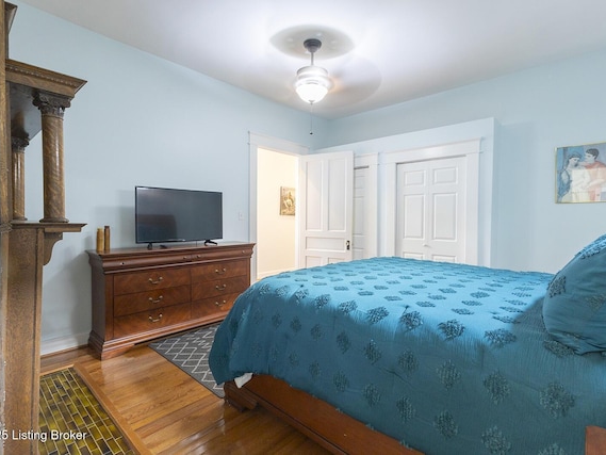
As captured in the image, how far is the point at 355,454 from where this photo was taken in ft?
4.42

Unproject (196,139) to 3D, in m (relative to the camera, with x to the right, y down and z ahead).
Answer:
(-1.22, -1.01, 3.60)

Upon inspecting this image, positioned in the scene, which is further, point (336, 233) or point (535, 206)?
point (336, 233)

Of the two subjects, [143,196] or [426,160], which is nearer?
[143,196]

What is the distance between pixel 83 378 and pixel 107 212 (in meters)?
1.45

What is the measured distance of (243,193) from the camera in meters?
4.08

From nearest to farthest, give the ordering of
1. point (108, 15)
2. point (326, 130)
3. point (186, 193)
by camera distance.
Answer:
point (108, 15) < point (186, 193) < point (326, 130)

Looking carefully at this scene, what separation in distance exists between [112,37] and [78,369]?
2.89 metres

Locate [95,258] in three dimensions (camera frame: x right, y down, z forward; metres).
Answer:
(-1.76, 0.26, 2.69)

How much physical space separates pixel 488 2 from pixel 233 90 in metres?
2.77

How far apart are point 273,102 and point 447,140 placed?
2.36 metres

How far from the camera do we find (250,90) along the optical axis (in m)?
4.01

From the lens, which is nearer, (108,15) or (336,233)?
(108,15)

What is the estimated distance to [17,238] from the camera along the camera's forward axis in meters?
1.35

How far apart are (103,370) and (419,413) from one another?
92.3 inches

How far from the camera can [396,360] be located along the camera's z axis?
1200 mm

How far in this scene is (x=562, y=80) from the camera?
316cm

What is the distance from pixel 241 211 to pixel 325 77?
6.34 ft

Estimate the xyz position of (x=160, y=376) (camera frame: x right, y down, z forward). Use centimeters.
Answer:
(-104, 109, 231)

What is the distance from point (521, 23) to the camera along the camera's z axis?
8.42 feet

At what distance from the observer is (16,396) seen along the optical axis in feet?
4.41

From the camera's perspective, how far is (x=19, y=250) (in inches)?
53.4

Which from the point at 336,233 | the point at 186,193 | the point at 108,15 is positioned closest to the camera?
the point at 108,15
